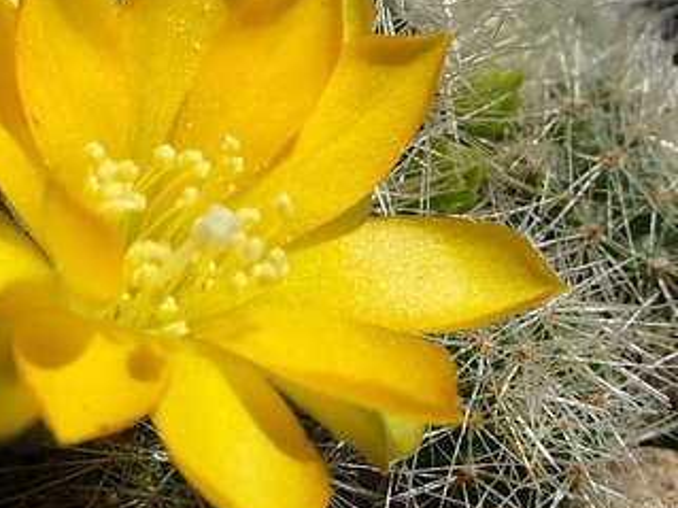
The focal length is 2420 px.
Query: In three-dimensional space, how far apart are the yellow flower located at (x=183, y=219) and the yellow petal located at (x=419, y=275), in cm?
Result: 1.1 cm
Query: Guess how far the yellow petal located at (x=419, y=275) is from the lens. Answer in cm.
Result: 10.7 cm
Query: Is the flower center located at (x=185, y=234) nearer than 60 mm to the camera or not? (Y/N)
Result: N
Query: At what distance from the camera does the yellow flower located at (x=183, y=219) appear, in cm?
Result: 11.2 cm
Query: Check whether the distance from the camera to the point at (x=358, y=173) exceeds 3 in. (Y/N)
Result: Y
